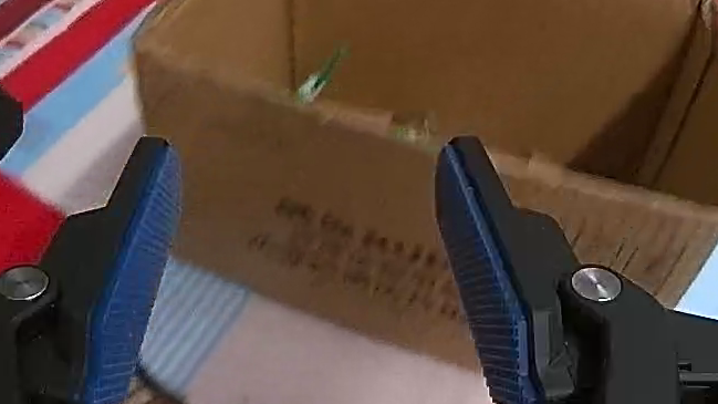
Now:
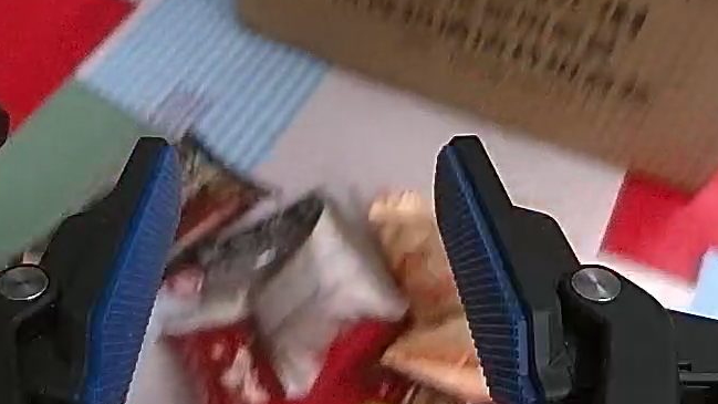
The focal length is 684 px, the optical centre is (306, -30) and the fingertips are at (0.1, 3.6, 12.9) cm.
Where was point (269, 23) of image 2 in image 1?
[196, 255]
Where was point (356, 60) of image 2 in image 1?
[275, 291]
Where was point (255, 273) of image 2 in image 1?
out of view
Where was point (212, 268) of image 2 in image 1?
out of view
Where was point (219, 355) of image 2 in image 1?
out of view
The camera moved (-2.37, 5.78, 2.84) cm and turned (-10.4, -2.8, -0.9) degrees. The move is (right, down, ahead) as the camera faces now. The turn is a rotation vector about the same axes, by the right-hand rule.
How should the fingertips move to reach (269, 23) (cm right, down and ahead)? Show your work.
In image 1: (196, 255)
Lens distortion: too large to triangulate
Depth ≈ 31.3 cm
Right of the camera = (x - centre x) · depth / focal length = (269 - 306) · 31.3 / 684 = -1.7 cm
Down from the camera = (y - centre y) · depth / focal length = (23 - (-30)) · 31.3 / 684 = 2.4 cm
Offset = (right, down, depth) - fingertips = (-1.7, 2.4, 31.3) - (0.1, 3.6, 12.9) = (-1.8, -1.2, 18.4) cm
Between the fingers? no
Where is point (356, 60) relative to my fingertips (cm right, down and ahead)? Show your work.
In image 1: (275, 291)
Lens distortion: too large to triangulate
Depth ≈ 29.9 cm
Right of the camera = (x - centre x) · depth / focal length = (356 - 306) · 29.9 / 684 = 2.2 cm
Down from the camera = (y - centre y) · depth / focal length = (60 - (-30)) · 29.9 / 684 = 3.9 cm
Offset = (right, down, depth) - fingertips = (2.2, 3.9, 29.9) - (0.1, 3.6, 12.9) = (2.1, 0.3, 17.0) cm
Between the fingers? no
